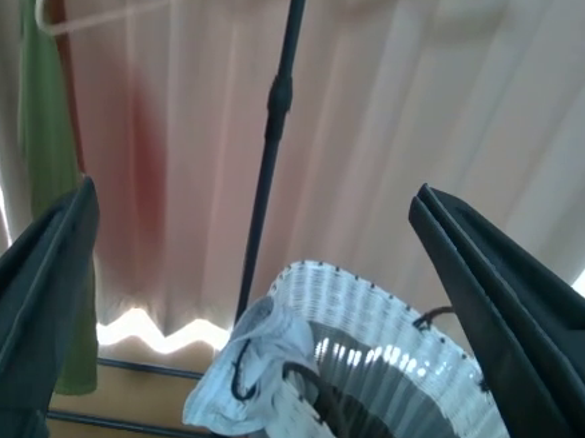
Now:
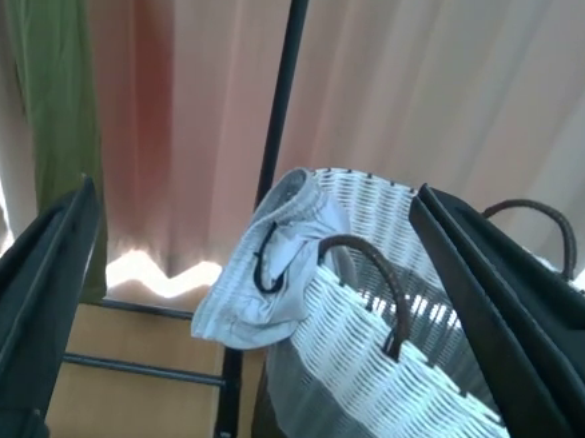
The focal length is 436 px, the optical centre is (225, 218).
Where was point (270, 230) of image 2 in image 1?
[245, 344]
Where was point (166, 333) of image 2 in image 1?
[163, 389]
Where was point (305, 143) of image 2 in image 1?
[287, 221]
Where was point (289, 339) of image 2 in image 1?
[263, 430]
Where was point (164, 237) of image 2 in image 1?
[161, 298]
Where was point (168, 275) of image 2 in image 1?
[165, 334]
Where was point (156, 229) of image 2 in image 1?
[154, 290]
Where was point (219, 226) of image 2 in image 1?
[211, 288]
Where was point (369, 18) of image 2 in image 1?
[341, 124]
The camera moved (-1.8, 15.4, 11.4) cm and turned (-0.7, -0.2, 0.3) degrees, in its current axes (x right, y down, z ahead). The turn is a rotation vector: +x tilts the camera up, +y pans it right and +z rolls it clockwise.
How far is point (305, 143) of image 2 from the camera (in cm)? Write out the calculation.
In image 1: (287, 221)
Lens distortion: small
With the camera's turn undone = (287, 221) rotated by (0.7, 0.2, -0.3) degrees = (289, 215)
Parallax in y = 215 - 143 = 72 px
Pixels from centre = 215 - 218 = -3 px
Depth = (focal length · move down - pixels from centre · move ahead) / parallax = (436 · 15.4 - (-3) · 11.4) / 72 = (6714.4 - (-34.2)) / 72 = 6748.6 / 72 = 93.7 cm
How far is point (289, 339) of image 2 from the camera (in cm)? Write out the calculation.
In image 1: (263, 430)
Lens distortion: small
With the camera's turn undone = (263, 430) rotated by (0.7, 0.2, -0.3) degrees = (265, 423)
Parallax in y = 423 - 339 = 84 px
Pixels from centre = 423 - 218 = 205 px
Depth = (focal length · move down - pixels from centre · move ahead) / parallax = (436 · 15.4 - 205 · 11.4) / 84 = (6714.4 - 2337) / 84 = 4377.4 / 84 = 52.1 cm
